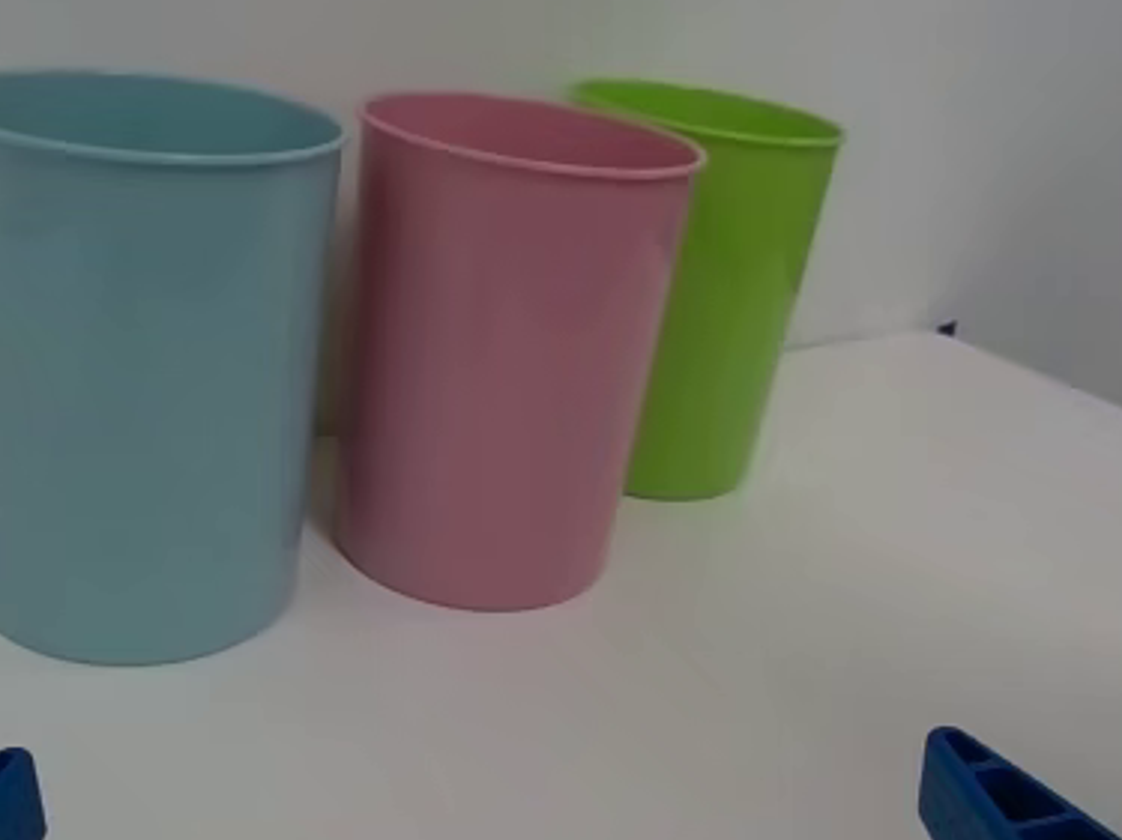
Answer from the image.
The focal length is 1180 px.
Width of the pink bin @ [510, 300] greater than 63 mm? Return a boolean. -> true
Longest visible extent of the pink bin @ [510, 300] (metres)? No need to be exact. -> close to 0.27 m
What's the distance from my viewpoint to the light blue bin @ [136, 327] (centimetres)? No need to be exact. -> Depth: 43 cm.
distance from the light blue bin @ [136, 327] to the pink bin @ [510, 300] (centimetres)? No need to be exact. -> The distance is about 16 cm.
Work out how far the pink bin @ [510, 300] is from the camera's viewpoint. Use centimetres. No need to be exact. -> It's 51 cm away.
